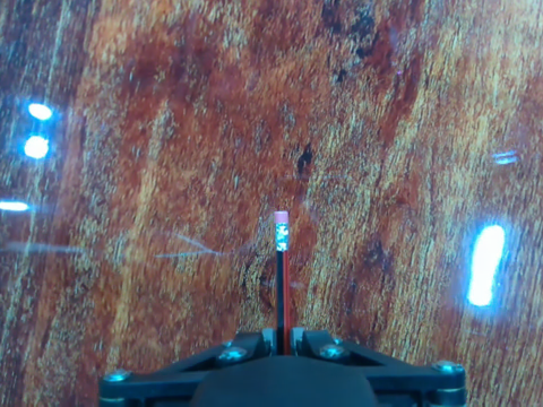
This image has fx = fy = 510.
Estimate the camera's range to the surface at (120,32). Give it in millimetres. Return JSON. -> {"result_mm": 309}
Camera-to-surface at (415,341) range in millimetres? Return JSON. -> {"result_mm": 310}
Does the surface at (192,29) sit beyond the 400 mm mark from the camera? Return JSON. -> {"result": false}
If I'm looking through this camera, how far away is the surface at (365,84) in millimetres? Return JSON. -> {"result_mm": 305}
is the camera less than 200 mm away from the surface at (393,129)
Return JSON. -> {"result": false}
